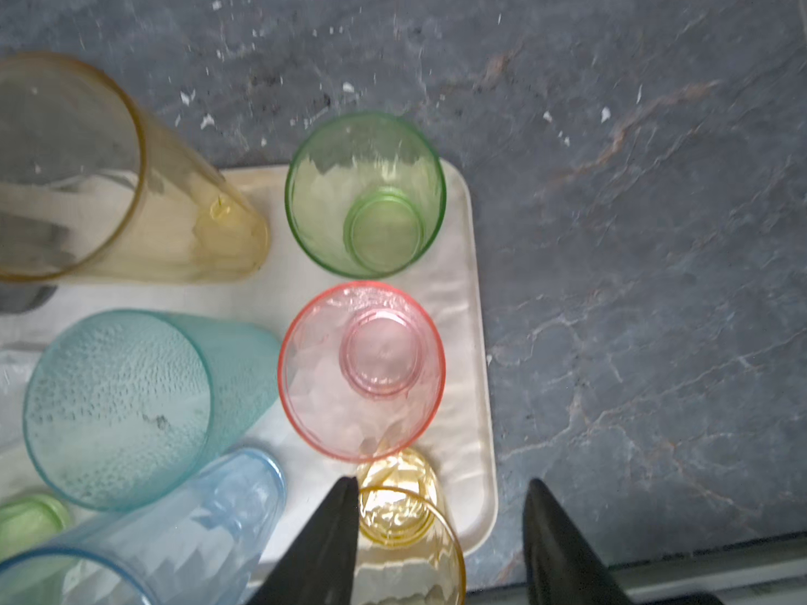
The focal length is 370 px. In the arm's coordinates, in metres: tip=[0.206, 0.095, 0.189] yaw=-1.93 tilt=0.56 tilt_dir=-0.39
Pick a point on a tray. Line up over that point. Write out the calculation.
Tray: pixel (264, 301)
Going straight down, the gripper lands at: (432, 382)
Gap right in the picture: about -0.124 m
Gap up in the picture: about 0.058 m
Picture right, in the arm's axes = (cos(yaw), sin(yaw)) = (cos(-1.93), sin(-1.93)) = (-0.352, -0.936)
Picture up, in the arm's axes = (-sin(yaw), cos(yaw)) = (0.936, -0.352)
Move = gap right * picture right + gap up * picture up = -0.124 * (-0.352, -0.936) + 0.058 * (0.936, -0.352) = (0.098, 0.096) m
Target = tip + move = (0.206, 0.095) + (0.098, 0.096) = (0.304, 0.191) m
Length of the move = sqrt(0.098^2 + 0.096^2) = 0.137 m
Already lined up (within 0.02 m)? 0.137 >= 0.02, so no
